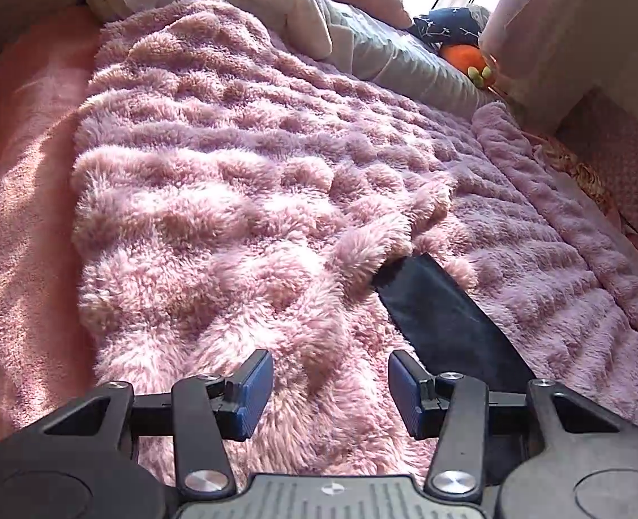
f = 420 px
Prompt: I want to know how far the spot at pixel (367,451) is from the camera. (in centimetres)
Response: 24.3 centimetres

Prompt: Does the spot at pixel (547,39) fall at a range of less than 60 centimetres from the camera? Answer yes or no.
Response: no

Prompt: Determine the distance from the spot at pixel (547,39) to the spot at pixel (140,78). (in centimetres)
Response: 144.2 centimetres

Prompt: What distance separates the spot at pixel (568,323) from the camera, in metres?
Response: 0.486 metres

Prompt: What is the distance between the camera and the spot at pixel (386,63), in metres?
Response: 1.072 metres

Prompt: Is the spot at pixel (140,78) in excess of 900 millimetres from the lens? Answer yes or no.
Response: no

